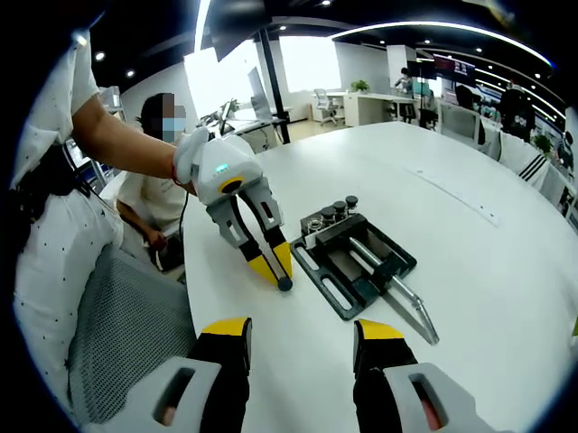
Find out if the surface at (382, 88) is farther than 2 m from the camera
yep
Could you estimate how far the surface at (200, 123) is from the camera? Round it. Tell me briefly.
2.9 m or so.
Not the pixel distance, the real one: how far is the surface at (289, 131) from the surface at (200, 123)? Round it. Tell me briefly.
Looks like 1.9 m.
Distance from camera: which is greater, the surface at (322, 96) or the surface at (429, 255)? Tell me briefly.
The surface at (322, 96) sits farther back.
